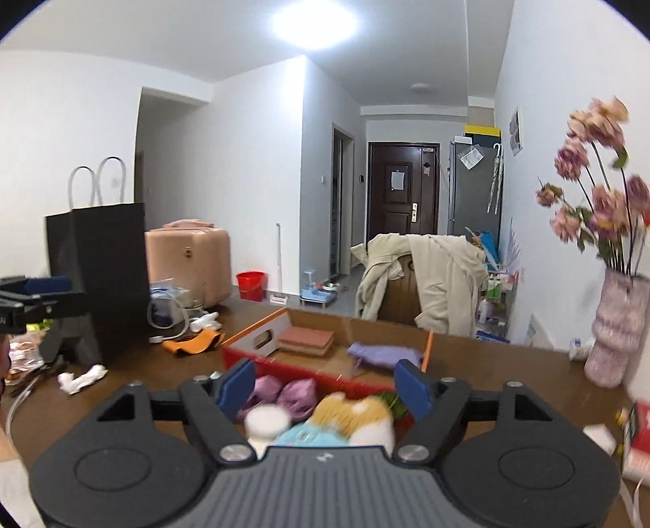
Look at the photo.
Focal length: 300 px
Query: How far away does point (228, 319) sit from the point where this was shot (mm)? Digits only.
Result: 795
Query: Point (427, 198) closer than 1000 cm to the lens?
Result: Yep.
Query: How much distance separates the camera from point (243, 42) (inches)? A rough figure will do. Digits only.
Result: 82
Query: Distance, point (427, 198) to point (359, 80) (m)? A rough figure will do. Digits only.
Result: 2.13
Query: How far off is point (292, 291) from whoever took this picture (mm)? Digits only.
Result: 3241
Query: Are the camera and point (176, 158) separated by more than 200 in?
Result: Nope.
